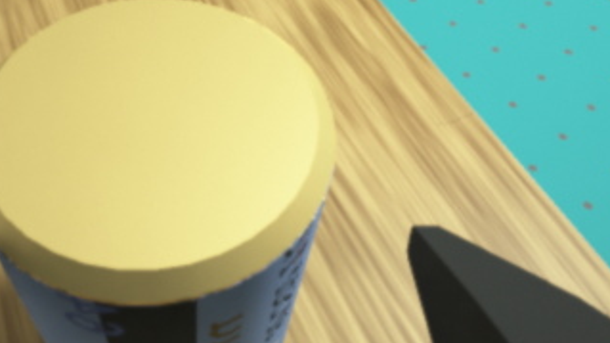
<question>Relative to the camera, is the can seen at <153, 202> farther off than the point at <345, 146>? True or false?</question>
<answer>false</answer>
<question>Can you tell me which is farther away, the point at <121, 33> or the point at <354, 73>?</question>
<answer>the point at <354, 73></answer>
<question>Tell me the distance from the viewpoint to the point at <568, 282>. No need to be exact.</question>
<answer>10 inches</answer>
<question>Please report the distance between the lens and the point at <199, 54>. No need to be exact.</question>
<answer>5 inches</answer>
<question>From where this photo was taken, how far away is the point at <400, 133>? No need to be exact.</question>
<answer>11 inches</answer>
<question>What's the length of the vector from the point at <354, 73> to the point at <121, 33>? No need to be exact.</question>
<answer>6 inches</answer>
